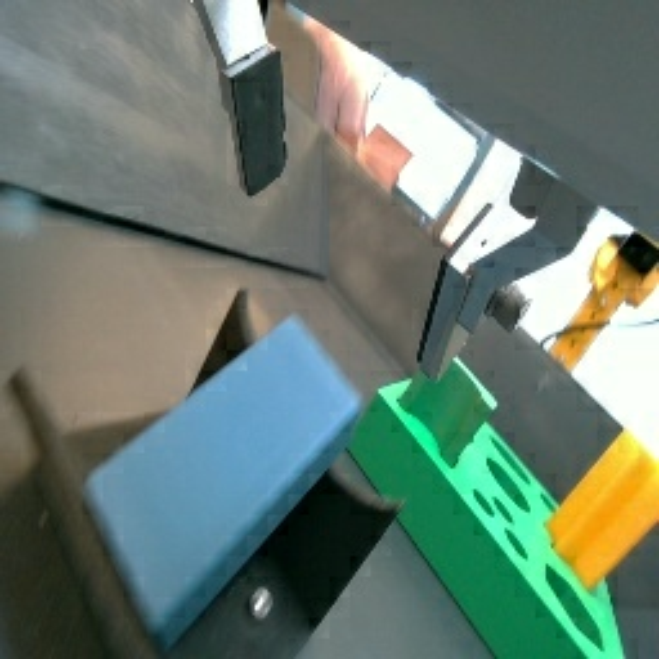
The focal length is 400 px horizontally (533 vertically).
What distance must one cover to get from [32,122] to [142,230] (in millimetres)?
103

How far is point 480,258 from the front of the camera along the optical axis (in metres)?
0.10

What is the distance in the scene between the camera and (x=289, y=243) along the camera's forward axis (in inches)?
22.63

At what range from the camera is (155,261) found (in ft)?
1.15

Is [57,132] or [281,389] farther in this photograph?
[57,132]

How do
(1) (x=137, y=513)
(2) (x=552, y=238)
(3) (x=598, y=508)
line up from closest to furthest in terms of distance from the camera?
(2) (x=552, y=238) → (1) (x=137, y=513) → (3) (x=598, y=508)

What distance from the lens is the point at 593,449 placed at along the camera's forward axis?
508 millimetres

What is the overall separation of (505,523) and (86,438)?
303 mm

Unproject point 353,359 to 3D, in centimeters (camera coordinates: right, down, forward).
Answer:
(4.0, 2.8, 50.9)

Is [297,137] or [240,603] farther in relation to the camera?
[297,137]

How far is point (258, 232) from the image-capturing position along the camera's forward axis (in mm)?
511

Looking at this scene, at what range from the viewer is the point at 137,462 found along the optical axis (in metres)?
0.15

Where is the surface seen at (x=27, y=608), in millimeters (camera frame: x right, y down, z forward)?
(-101, 72, 137)

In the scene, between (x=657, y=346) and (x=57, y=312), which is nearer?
(x=57, y=312)

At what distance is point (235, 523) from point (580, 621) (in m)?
0.32

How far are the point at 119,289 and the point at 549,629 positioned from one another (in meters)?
0.35

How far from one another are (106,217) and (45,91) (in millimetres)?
79

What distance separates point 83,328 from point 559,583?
38.4 cm

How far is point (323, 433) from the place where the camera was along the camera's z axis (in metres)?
0.17

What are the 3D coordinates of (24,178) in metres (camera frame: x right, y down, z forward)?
(-0.208, -0.079, 0.279)

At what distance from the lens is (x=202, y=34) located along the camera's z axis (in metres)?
0.45

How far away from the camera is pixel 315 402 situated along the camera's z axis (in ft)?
0.56

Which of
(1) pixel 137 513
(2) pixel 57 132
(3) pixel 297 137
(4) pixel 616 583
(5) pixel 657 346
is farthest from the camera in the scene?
(5) pixel 657 346
